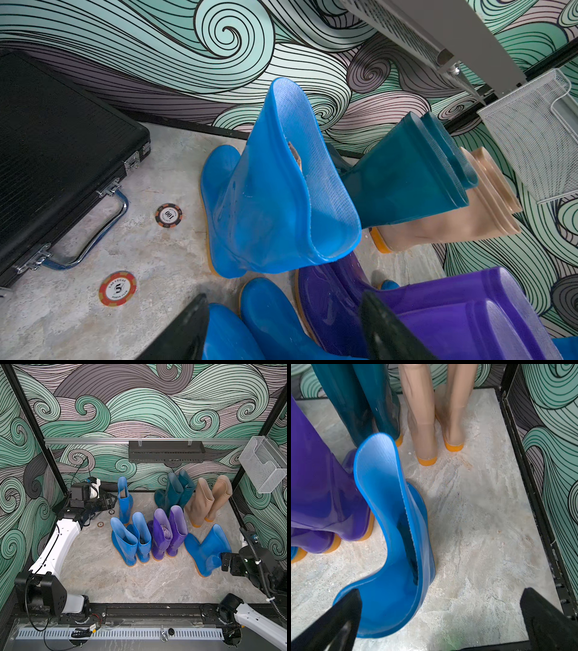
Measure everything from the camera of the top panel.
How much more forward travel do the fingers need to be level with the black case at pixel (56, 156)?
It's 18.3 centimetres.

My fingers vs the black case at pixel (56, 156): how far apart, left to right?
My estimate is 29.2 centimetres to the left.

